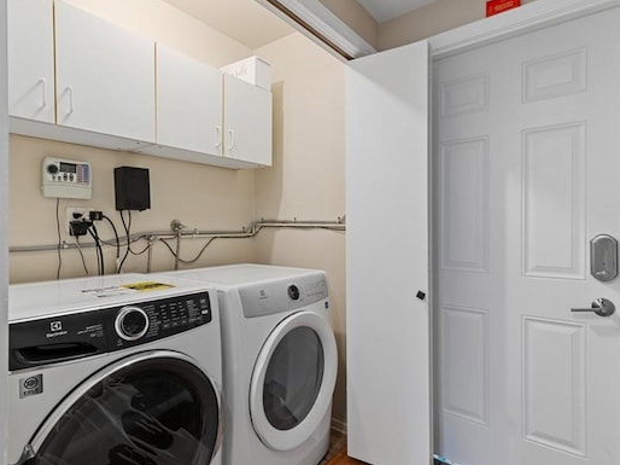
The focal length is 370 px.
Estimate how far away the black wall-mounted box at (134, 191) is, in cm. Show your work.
Endpoints: (132, 166), (132, 210)
Real span: about 21.5 cm
Apparent span = 210 - 166 = 44 px
Depth = focal length * real span / apparent span = 370 * 21.5 / 44 = 180.8 cm
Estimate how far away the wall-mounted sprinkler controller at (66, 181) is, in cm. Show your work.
Endpoints: (41, 178), (91, 178)
Real span: about 21.8 cm
Apparent span = 91 - 41 = 50 px
Depth = focal length * real span / apparent span = 370 * 21.8 / 50 = 161.3 cm
